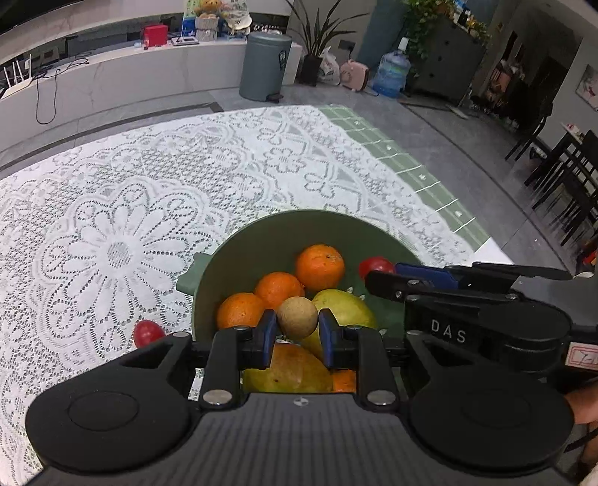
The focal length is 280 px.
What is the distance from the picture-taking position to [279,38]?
1213 mm

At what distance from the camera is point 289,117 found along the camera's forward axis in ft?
1.70

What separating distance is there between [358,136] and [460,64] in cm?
294.6

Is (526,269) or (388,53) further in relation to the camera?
(388,53)

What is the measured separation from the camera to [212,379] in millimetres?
69

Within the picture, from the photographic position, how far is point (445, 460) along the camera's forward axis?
38 mm

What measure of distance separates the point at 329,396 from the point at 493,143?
3.36 m

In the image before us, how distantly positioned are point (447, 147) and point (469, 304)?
208.3cm

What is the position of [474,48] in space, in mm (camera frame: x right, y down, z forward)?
(1935, -2233, 2030)

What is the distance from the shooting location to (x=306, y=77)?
5.782ft

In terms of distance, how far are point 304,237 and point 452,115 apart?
3147 millimetres

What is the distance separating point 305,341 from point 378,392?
0.16 metres

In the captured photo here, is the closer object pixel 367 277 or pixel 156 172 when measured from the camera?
pixel 367 277

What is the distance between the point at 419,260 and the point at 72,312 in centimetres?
34.1

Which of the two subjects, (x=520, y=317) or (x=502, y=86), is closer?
(x=520, y=317)

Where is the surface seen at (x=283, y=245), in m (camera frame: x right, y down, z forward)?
(-0.014, -0.003, 0.246)

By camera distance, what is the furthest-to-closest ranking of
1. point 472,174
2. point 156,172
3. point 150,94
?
point 472,174
point 150,94
point 156,172

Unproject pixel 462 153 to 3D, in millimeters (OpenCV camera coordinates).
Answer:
(1250, -745, 1802)

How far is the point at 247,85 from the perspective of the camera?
1415 millimetres

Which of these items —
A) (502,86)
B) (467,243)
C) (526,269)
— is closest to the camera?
(526,269)

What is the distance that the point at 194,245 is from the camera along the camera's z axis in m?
0.29

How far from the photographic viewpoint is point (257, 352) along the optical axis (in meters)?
0.10

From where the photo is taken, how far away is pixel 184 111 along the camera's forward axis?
126.4cm
